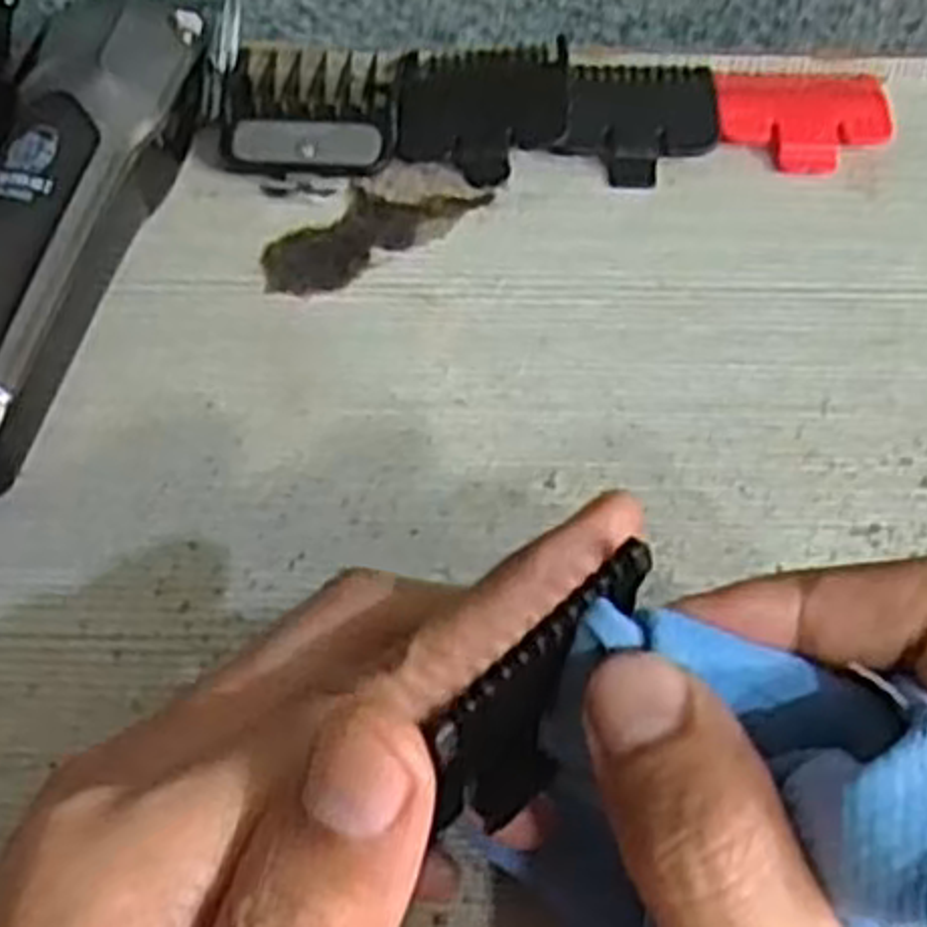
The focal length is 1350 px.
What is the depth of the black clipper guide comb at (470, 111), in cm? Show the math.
Edge pixels: (395, 115), (566, 114)
True span ~ 4.8 cm
Apparent span = sqrt((566 - 395)**2 + (115 - 114)**2) = 171 px
Depth = focal length * true span / apparent span = 1350 * 4.8 / 171 = 37.9 cm
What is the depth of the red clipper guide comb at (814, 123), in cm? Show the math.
Edge pixels: (718, 121), (894, 121)
True span ~ 5.0 cm
Apparent span = 894 - 718 = 176 px
Depth = focal length * true span / apparent span = 1350 * 5.0 / 176 = 38.4 cm
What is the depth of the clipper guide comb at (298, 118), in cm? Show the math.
Edge pixels: (221, 109), (394, 109)
True span ~ 5.0 cm
Apparent span = 394 - 221 = 173 px
Depth = focal length * true span / apparent span = 1350 * 5.0 / 173 = 39.0 cm
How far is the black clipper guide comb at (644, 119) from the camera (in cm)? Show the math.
Edge pixels: (549, 147), (714, 147)
True span ~ 4.7 cm
Apparent span = 714 - 549 = 165 px
Depth = focal length * true span / apparent span = 1350 * 4.7 / 165 = 38.5 cm
